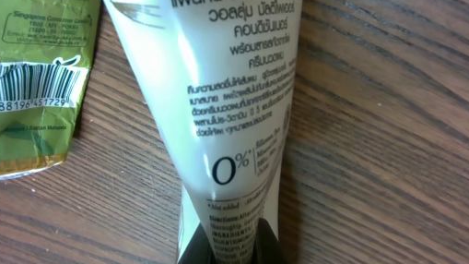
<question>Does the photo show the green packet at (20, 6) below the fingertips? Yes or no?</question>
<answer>no</answer>
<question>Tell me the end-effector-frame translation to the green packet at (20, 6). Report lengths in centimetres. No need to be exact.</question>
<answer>6 left, then 7 up, then 2 forward</answer>
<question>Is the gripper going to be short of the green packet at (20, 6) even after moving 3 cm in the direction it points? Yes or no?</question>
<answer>no</answer>
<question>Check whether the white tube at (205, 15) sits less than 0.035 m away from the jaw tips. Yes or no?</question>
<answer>no</answer>
